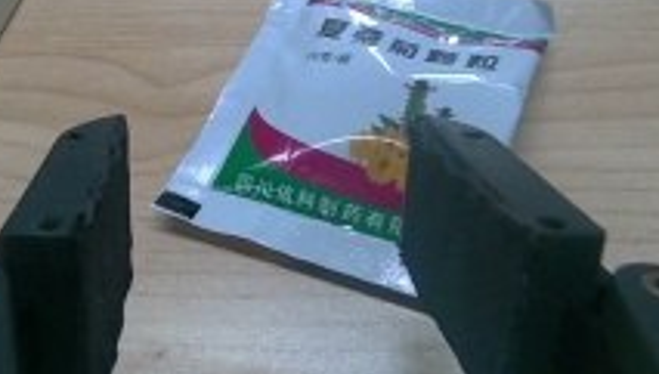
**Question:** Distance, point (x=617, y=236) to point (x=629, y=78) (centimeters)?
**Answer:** That's roughly 4.2 centimetres.

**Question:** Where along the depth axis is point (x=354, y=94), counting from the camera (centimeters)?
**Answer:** Its depth is about 15.9 centimetres.

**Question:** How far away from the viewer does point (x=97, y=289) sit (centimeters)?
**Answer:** Point (x=97, y=289) sits about 7.6 centimetres away.

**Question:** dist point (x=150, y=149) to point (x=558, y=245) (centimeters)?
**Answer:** It's about 12.0 centimetres.

